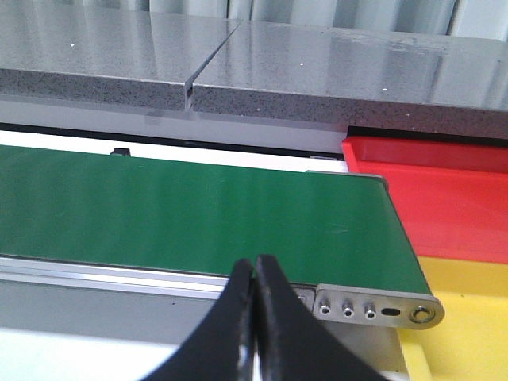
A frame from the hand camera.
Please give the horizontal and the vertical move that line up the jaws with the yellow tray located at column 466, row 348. 0.157 m to the right / 0.151 m down.
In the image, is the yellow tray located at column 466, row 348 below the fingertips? Yes.
